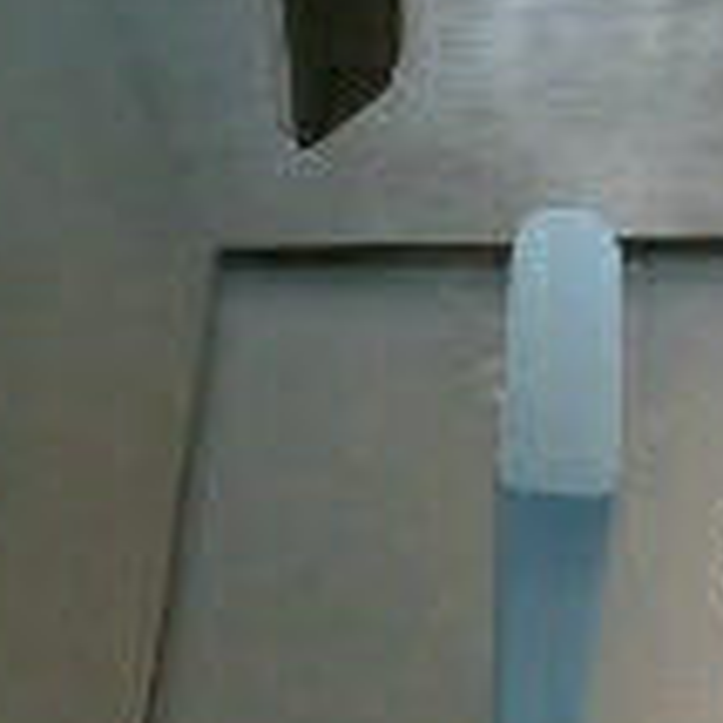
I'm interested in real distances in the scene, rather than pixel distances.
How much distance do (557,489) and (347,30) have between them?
0.062 meters

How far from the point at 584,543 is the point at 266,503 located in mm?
202

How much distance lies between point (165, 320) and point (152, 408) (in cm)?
3.1

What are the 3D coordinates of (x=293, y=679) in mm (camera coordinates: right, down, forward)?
(-20, 73, 324)

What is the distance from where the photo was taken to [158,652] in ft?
1.088

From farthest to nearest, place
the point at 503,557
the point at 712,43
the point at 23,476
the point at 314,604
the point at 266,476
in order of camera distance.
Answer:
the point at 712,43, the point at 266,476, the point at 314,604, the point at 23,476, the point at 503,557

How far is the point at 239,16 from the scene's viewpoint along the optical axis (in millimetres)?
417

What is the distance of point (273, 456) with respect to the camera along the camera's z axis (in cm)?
37.1

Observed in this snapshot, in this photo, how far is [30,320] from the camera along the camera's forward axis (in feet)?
1.110

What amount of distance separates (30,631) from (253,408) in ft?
0.364

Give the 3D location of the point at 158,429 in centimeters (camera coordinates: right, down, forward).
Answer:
(-6.7, 1.8, 36.1)

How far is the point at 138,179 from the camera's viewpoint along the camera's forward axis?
40.0 centimetres

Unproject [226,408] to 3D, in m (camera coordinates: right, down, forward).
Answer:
(-0.047, 0.013, 0.385)

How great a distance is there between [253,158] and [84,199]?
69mm

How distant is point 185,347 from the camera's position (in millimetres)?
386

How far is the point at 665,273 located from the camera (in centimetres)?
40.6

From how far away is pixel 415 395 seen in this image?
0.382 meters

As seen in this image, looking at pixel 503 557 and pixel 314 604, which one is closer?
pixel 503 557

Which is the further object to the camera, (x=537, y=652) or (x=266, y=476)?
(x=266, y=476)

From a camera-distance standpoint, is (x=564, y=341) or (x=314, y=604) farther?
(x=314, y=604)

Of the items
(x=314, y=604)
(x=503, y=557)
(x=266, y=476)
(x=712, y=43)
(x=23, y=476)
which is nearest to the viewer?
(x=503, y=557)

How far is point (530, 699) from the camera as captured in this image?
0.199 meters

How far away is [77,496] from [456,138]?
6.84 inches
